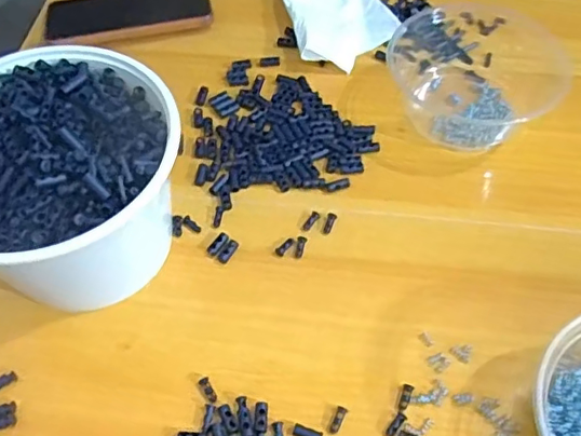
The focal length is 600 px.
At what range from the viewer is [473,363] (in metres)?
0.398

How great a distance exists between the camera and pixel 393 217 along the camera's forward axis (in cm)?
46.2

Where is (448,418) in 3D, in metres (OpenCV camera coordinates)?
(0.099, 0.126, 0.377)

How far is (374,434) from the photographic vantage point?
1.216 feet

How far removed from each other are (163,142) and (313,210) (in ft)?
0.469

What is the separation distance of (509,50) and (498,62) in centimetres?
1.8

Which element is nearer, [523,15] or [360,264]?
[360,264]

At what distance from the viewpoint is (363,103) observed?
1.745ft

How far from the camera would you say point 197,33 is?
1.907ft

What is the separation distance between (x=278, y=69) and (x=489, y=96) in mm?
190

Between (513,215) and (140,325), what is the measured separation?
29.2cm

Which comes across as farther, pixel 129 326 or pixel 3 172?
pixel 129 326

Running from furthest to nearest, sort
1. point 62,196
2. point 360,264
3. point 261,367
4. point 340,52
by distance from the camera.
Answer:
point 340,52, point 360,264, point 261,367, point 62,196

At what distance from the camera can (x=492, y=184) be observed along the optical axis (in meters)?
0.481

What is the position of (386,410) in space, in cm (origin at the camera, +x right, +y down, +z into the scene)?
(6.0, 12.2, 37.9)

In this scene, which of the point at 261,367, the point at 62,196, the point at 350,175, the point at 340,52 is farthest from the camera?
the point at 340,52

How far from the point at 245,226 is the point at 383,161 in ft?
0.415

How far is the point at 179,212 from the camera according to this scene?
465 mm

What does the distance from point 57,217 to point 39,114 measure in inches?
2.82

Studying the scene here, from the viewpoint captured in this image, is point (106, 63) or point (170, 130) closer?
point (170, 130)

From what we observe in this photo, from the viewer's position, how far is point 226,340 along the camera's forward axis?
40.8cm

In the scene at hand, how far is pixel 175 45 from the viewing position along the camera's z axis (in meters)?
0.564

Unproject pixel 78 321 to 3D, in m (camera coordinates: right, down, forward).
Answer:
(-0.148, 0.072, 0.418)
